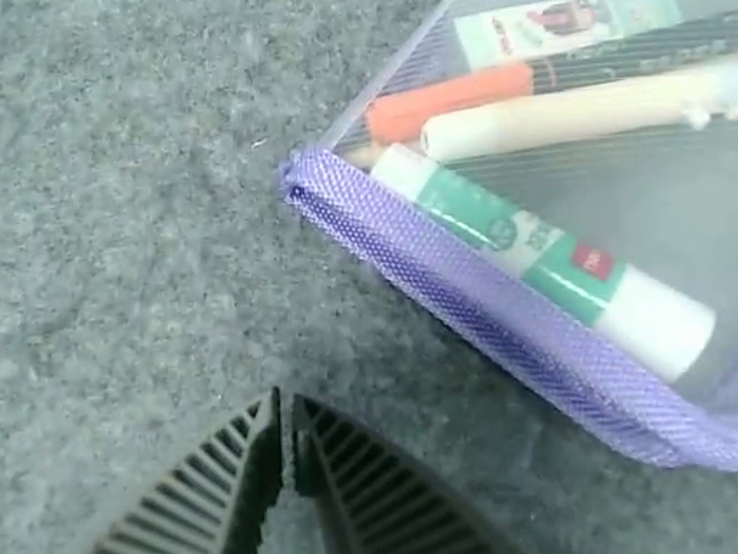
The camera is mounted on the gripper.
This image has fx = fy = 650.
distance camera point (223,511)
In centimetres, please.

9.3 centimetres, roughly.

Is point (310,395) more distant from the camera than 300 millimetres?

No.

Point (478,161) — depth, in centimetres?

About 17.4 centimetres from the camera.

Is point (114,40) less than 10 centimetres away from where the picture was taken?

No.

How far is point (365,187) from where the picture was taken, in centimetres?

It's roughly 14.5 centimetres from the lens.

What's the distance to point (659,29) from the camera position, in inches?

The depth is 7.4 inches.

